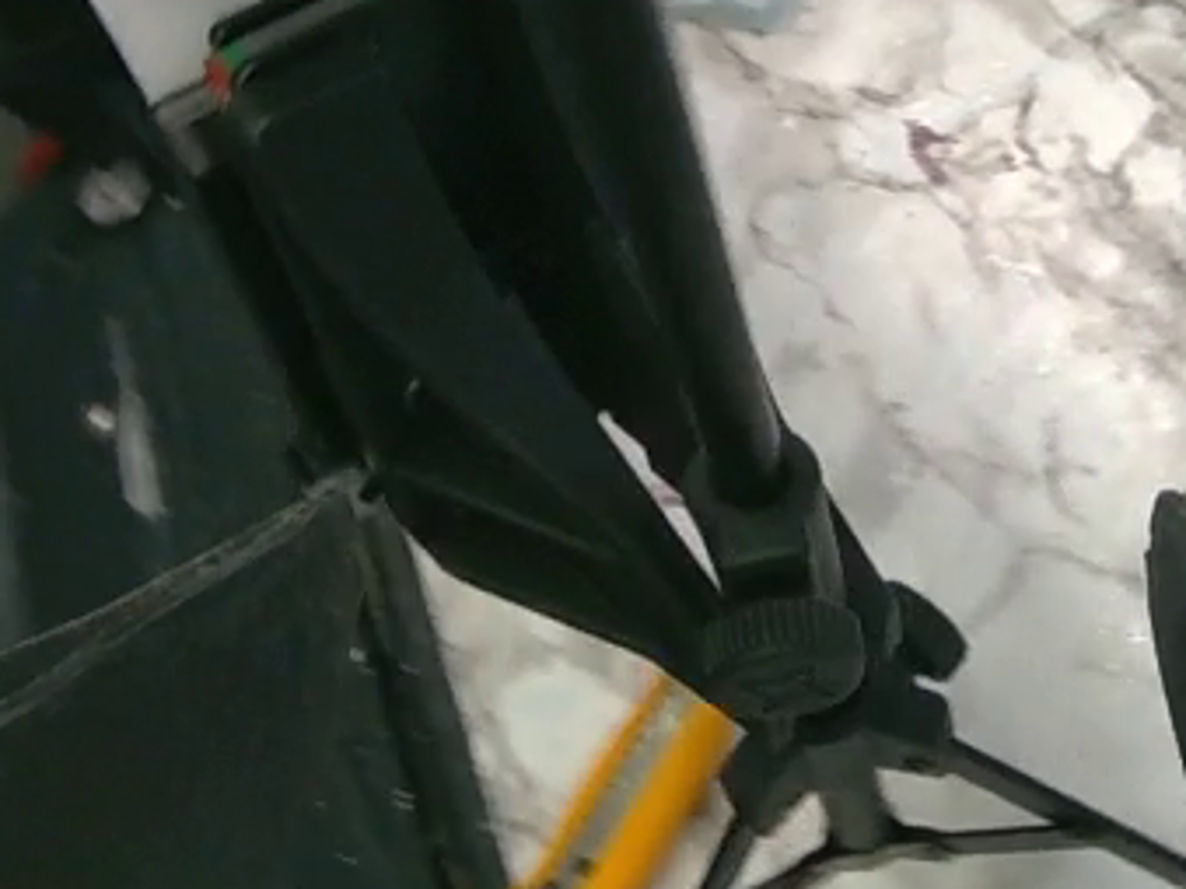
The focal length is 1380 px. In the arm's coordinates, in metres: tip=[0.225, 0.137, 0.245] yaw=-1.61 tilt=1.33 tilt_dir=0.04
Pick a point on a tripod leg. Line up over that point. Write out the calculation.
Tripod leg: pixel (988, 775)
Going straight down, the gripper lands at: (851, 610)
Error right in the image ≈ -0.003 m
Error up in the image ≈ -0.009 m
Image right, in the arm's axes = (cos(yaw), sin(yaw)) = (cos(-1.61), sin(-1.61)) = (-0.039, -0.999)
Image up, in the arm's axes = (-sin(yaw), cos(yaw)) = (0.999, -0.039)
Move = error right × image right + error up × image up = -0.003 × (-0.039, -0.999) + (-0.009) × (0.999, -0.039) = (-0.009, 0.003) m
Goal = tip + move = (0.225, 0.137) + (-0.009, 0.003) = (0.216, 0.140) m
Distance to move = √((-0.009)² + 0.003²) = 0.009 m
Already lined up (within 0.02 m)? 0.009 < 0.02, so yes
